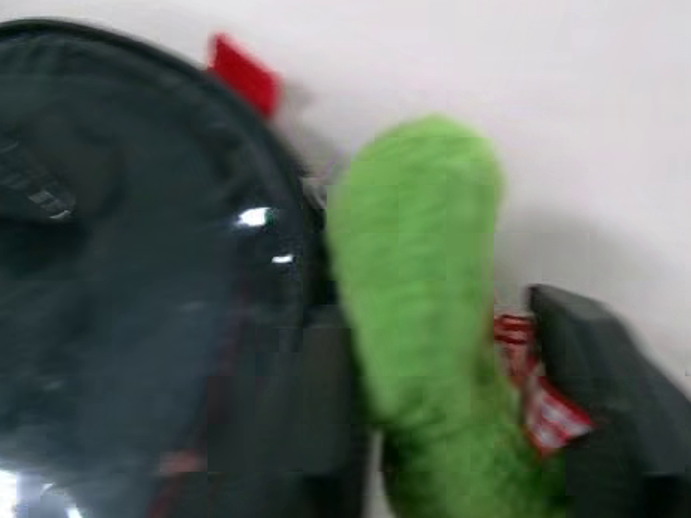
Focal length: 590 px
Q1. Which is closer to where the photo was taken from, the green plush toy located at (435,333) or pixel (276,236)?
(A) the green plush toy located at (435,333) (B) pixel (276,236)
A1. (A) the green plush toy located at (435,333)

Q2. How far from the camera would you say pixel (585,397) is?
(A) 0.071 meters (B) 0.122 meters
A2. (A) 0.071 meters

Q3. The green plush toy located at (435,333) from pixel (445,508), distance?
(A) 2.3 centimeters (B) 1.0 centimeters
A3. (A) 2.3 centimeters

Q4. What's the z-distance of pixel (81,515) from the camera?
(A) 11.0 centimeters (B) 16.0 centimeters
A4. (A) 11.0 centimeters

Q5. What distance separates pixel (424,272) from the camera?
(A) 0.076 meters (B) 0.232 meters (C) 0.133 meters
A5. (A) 0.076 meters

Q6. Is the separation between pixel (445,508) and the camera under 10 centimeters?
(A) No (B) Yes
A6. (B) Yes

